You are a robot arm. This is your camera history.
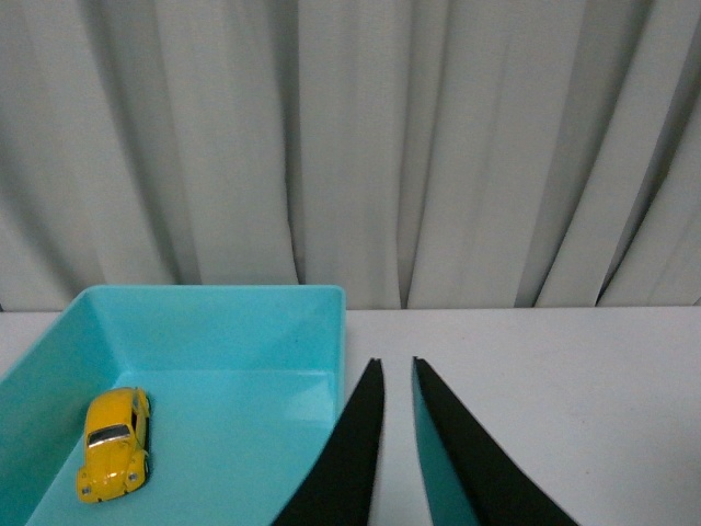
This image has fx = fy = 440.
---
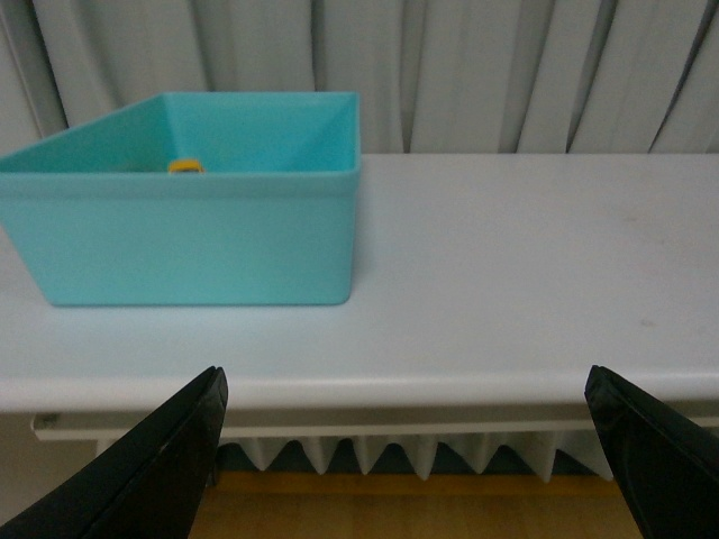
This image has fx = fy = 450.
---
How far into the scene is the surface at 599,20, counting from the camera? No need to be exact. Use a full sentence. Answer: The camera depth at the surface at 599,20 is 593 millimetres.
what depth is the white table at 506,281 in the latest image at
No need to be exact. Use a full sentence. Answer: The range from the camera to the white table at 506,281 in the latest image is 394 millimetres.
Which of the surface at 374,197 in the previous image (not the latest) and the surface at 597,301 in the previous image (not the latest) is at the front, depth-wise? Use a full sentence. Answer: Weighing the surface at 374,197 in the previous image (not the latest) against the surface at 597,301 in the previous image (not the latest) for camera distance, the nearer is the surface at 374,197 in the previous image (not the latest).
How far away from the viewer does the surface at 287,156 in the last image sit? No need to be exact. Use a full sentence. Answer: The camera depth at the surface at 287,156 in the last image is 599 millimetres.
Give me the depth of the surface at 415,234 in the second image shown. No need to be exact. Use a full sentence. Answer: Looking through the camera, the surface at 415,234 in the second image shown is about 479 millimetres away.
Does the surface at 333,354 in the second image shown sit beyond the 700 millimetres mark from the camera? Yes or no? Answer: no
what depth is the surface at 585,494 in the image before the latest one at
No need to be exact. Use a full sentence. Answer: The image puts the surface at 585,494 in the image before the latest one at a depth of 348 millimetres.
